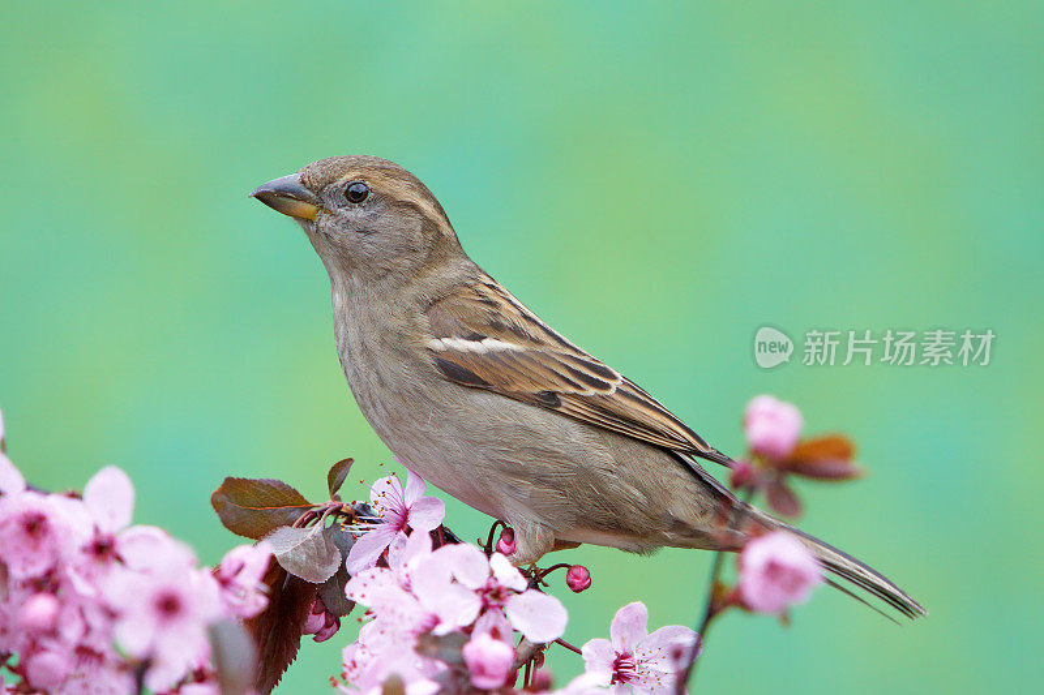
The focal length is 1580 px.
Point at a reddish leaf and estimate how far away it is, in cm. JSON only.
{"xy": [257, 506], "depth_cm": 30.0}
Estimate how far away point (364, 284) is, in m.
0.396
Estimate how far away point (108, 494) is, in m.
0.241
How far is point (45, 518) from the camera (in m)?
0.240
